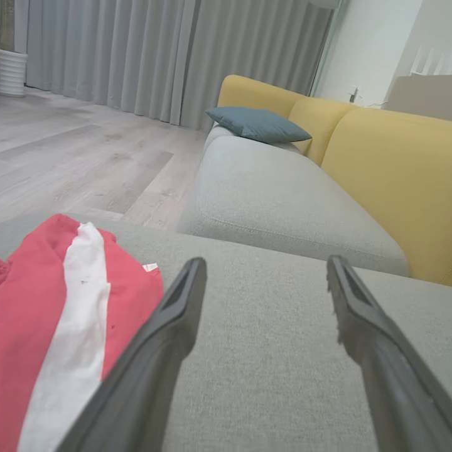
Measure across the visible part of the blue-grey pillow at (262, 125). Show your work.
Physical size ≈ 64.3 cm
Edges: (206, 111), (311, 137)
Apparent size = √((311 - 206)² + (137 - 111)²) = 108 px
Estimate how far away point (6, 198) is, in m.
1.111
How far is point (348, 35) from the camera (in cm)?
262.3
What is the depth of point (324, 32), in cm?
329.3
